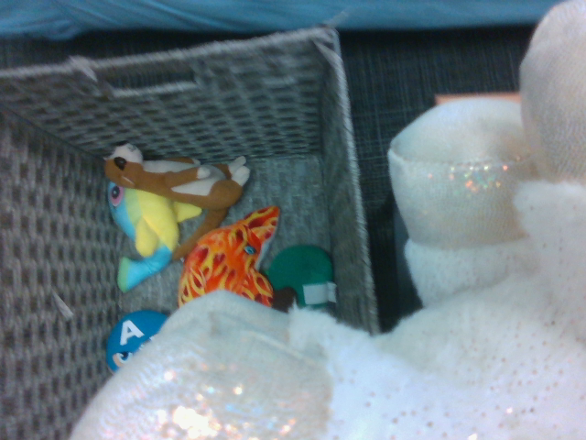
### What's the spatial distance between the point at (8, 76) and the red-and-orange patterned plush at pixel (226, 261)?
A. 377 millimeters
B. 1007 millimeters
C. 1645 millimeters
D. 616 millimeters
A.

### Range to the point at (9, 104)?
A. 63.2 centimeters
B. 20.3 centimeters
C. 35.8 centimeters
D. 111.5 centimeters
A.

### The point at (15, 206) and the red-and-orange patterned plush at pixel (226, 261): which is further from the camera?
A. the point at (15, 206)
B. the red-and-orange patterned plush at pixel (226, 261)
B.

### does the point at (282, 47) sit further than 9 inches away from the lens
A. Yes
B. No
A.

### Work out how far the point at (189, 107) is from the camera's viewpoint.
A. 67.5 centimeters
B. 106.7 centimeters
A.

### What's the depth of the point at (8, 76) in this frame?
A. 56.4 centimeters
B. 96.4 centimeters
A.

